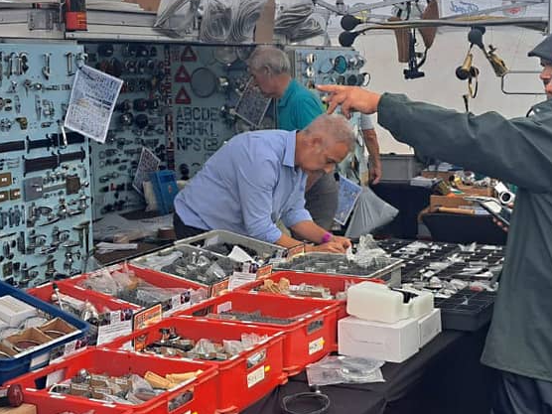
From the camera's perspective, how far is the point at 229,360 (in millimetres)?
2563

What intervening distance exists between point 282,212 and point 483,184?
297 centimetres

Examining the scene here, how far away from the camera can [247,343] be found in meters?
2.85

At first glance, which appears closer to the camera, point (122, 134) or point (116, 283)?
point (116, 283)

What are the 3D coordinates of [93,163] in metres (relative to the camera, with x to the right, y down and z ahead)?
(-1.48, -0.35, 7.20)

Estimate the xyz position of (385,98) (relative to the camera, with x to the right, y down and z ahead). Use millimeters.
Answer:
(367, -364, 3043)

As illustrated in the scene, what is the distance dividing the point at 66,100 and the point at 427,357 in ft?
9.42

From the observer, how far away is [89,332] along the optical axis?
284 cm

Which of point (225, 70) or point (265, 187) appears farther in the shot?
point (225, 70)

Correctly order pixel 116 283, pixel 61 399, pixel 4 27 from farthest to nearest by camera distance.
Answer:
pixel 4 27
pixel 116 283
pixel 61 399

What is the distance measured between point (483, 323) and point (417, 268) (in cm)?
75

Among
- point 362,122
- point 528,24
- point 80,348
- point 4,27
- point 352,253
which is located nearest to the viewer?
point 80,348

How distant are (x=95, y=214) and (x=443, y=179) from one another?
9.79 ft

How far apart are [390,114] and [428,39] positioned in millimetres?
7138

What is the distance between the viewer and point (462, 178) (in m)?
7.61

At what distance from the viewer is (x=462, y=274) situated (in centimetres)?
420

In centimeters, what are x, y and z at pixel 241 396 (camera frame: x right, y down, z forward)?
(-10, 56, 264)

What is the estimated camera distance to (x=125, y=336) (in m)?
2.85

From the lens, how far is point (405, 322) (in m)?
3.15

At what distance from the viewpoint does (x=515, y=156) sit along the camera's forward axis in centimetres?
296

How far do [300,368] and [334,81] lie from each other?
5355 millimetres

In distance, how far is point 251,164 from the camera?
446cm

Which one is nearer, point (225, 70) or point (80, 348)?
point (80, 348)
